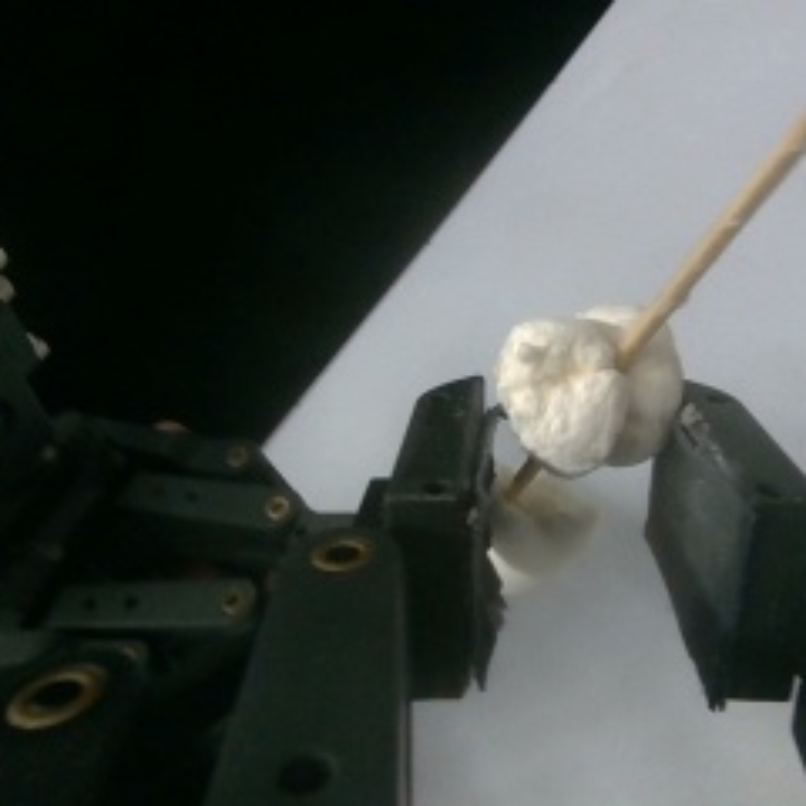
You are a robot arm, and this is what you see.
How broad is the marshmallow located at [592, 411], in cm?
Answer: about 2.3 cm
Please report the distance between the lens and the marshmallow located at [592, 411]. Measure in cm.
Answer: about 8.7 cm
